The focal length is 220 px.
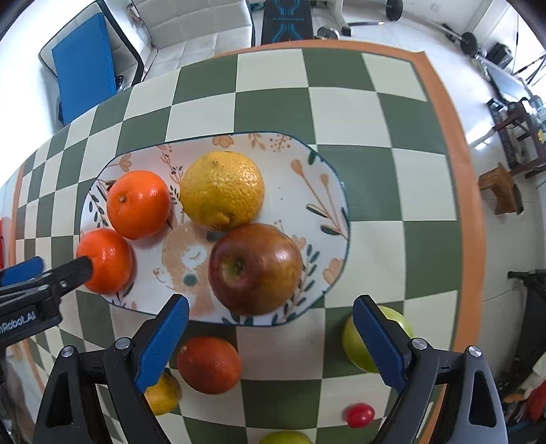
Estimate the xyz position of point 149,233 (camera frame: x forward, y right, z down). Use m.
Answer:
(0.164, -0.103, 0.008)

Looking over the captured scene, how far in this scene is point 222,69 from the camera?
21.9cm

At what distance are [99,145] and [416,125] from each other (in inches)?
15.64

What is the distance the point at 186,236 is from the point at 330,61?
25.3cm

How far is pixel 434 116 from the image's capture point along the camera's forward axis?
192 millimetres

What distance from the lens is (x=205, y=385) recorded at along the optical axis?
129 mm

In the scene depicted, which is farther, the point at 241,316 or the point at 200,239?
the point at 200,239

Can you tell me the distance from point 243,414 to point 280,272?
0.598ft

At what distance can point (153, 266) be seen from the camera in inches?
7.34

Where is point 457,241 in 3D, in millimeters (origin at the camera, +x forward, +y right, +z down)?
(173, 195, 17)

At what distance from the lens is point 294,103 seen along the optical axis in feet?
0.671

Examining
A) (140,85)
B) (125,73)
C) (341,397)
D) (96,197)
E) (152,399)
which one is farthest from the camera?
(125,73)

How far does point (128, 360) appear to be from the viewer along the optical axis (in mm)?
57

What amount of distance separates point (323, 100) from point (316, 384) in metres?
0.283

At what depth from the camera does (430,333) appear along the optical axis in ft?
0.537

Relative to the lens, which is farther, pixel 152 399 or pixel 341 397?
pixel 341 397

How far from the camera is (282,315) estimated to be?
0.512ft

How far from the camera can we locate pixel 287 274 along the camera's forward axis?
0.126 m

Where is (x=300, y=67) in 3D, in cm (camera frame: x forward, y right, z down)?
(21.1, 3.2, -17.9)

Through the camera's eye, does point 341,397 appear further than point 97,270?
Yes

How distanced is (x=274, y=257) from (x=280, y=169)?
8.6 cm

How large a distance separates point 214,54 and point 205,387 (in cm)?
84.2

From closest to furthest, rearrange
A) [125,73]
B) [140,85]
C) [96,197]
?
[96,197]
[140,85]
[125,73]
